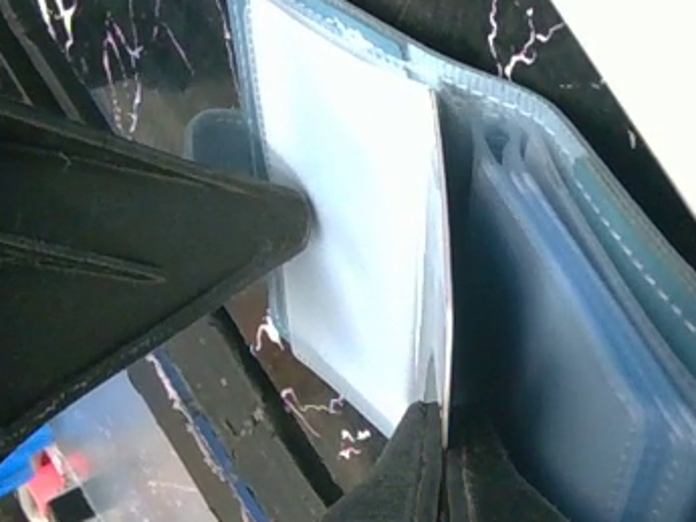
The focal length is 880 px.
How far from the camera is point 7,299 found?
0.544ft

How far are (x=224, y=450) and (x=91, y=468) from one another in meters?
0.336

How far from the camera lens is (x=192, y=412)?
365 mm

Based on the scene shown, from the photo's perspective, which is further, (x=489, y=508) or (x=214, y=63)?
(x=214, y=63)

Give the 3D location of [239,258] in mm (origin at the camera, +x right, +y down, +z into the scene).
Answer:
(-22, 0, 185)

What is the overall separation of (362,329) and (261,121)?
51 mm

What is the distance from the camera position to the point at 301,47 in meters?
0.172

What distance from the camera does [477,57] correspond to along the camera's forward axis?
0.139 metres

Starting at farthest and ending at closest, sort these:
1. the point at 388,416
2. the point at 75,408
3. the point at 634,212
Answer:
the point at 75,408 → the point at 388,416 → the point at 634,212

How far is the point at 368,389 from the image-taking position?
0.203m

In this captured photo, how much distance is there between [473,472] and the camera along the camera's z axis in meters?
0.106

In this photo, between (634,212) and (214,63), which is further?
(214,63)

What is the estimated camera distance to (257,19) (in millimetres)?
183

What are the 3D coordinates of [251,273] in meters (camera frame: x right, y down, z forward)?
(-0.020, 0.003, 0.187)

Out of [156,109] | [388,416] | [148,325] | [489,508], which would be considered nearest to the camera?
[489,508]

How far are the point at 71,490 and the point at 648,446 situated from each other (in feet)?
2.414

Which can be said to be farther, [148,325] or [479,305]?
[148,325]

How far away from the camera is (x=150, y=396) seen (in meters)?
0.404

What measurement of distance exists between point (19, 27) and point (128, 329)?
8.86 inches

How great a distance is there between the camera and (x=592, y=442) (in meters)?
0.125

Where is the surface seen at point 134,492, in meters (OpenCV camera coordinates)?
(-0.131, 0.145, 0.558)

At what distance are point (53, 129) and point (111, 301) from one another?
33 mm

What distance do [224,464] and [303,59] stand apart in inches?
8.82
